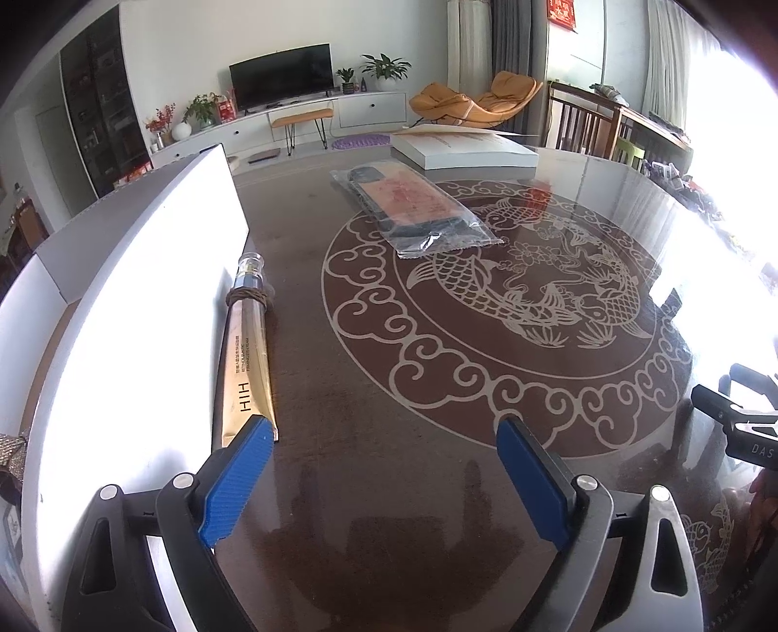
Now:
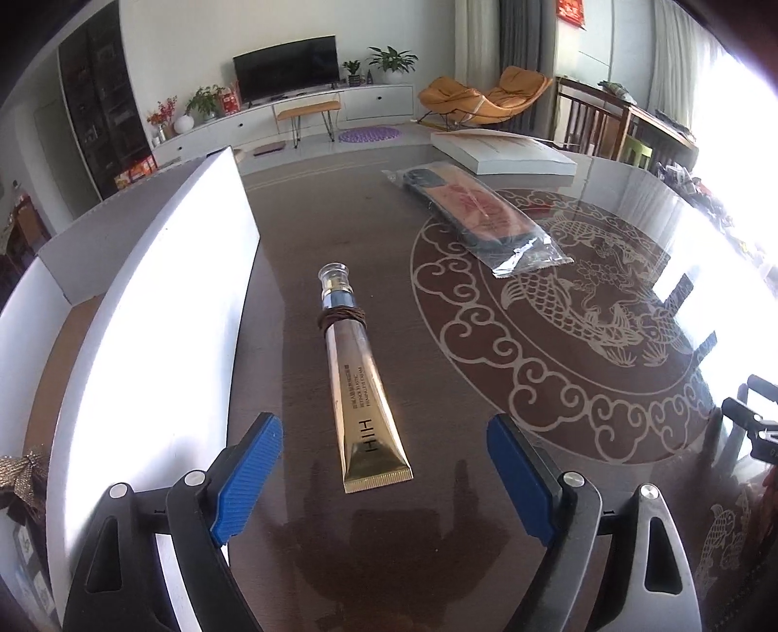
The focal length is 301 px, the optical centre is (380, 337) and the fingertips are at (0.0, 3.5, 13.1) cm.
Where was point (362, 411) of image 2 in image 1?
[242, 375]
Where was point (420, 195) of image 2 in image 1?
[355, 190]
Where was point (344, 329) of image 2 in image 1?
[243, 307]
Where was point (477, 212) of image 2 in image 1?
[404, 201]
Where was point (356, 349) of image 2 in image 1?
[247, 323]
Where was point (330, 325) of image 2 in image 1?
[233, 303]
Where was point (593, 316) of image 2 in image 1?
[516, 295]
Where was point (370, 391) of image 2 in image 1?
[251, 358]
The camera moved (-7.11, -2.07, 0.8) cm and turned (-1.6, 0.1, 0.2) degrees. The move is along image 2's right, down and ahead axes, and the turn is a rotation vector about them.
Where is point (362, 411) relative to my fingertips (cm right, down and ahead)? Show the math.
Same point in image 1: (242, 375)
Lens distortion: too large to triangulate
Estimated depth: about 15.3 cm
Right of the camera = (x - centre x) * depth / focal length = (362 - 380) * 15.3 / 301 = -0.9 cm
Down from the camera = (y - centre y) * depth / focal length = (411 - 337) * 15.3 / 301 = 3.8 cm
Offset = (right, down, depth) - fingertips = (-0.9, 3.8, 15.3) - (0.0, 3.5, 13.1) = (-0.9, 0.3, 2.2) cm
Between the fingers? no
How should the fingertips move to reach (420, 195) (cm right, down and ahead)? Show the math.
Same point in image 1: (355, 190)
Lens distortion: too large to triangulate
Estimated depth: about 30.1 cm
Right of the camera: about 4.3 cm
Down from the camera: about -15.6 cm
Offset = (right, down, depth) - fingertips = (4.3, -15.6, 30.1) - (0.0, 3.5, 13.1) = (4.3, -19.1, 17.0) cm
Between the fingers? no
